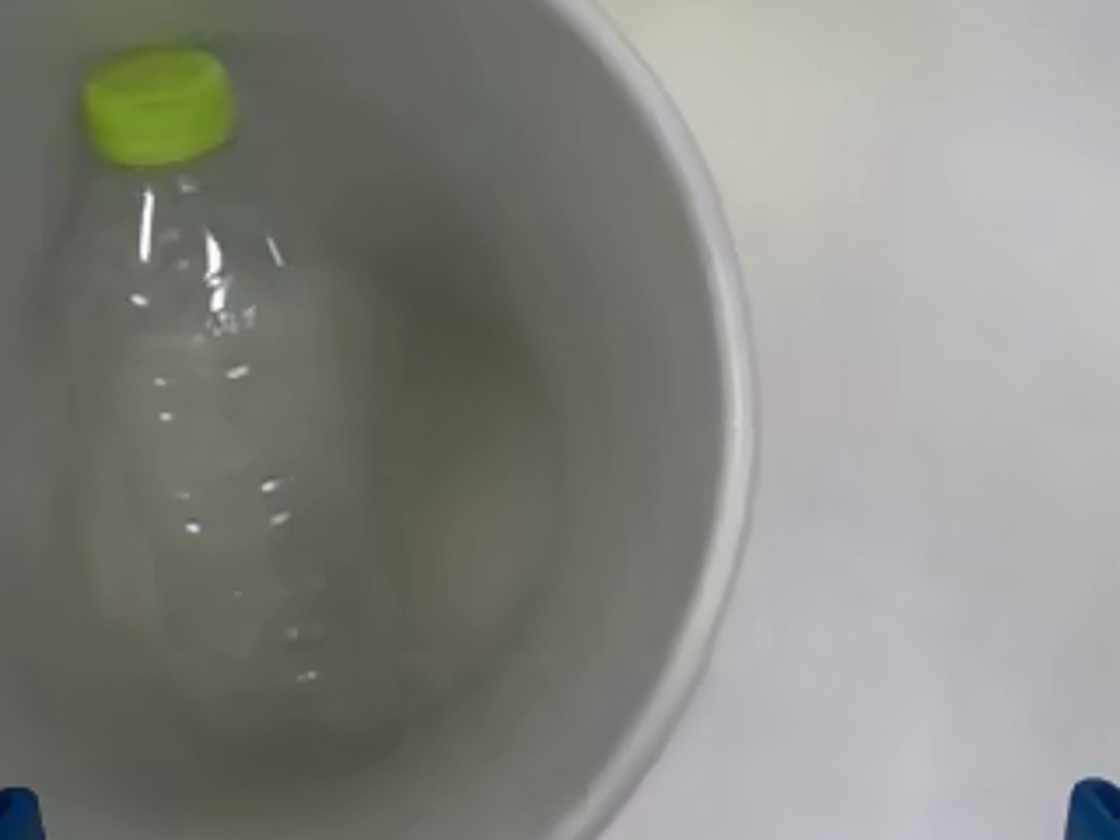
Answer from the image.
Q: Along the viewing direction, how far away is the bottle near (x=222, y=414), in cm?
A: 40.3 cm
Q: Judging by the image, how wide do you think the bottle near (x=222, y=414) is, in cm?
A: 9.0 cm
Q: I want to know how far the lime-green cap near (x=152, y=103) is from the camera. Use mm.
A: 293 mm
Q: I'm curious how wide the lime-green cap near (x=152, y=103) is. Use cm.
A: 3.1 cm
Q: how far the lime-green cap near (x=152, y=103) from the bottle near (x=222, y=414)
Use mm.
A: 128 mm
